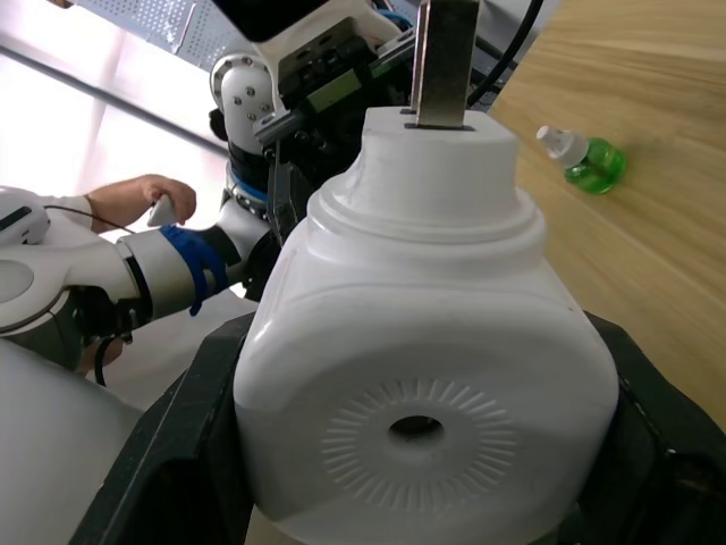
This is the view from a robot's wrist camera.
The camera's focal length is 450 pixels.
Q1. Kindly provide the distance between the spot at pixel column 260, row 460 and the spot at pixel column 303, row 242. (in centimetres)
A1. about 3.5 cm

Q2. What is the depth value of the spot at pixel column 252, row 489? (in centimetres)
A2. about 7.2 cm

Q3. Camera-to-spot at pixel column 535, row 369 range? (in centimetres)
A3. about 6.0 cm

